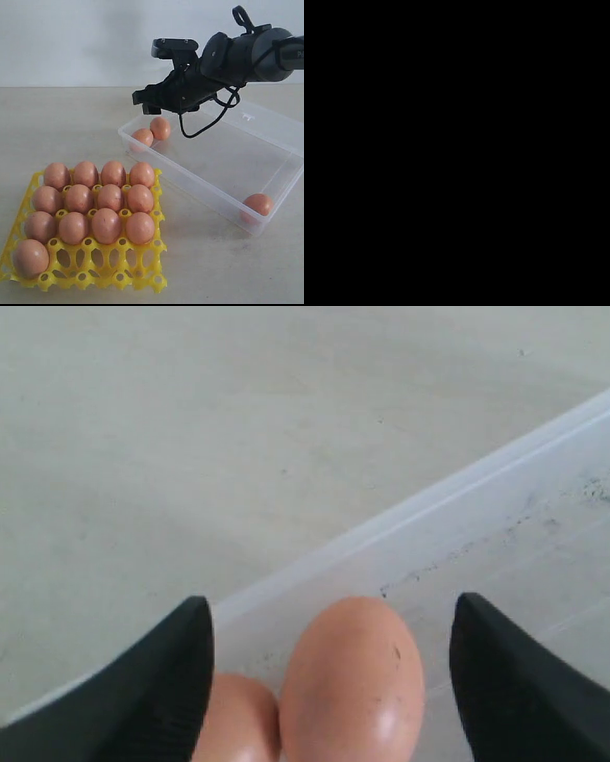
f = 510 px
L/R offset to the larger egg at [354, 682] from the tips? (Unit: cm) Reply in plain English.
I'd say 0.7 centimeters to the right.
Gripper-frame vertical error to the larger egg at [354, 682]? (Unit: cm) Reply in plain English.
2.5 centimeters down in the tool frame.
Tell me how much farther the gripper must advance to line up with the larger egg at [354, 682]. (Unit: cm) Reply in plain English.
Approx. 1.1 centimeters.
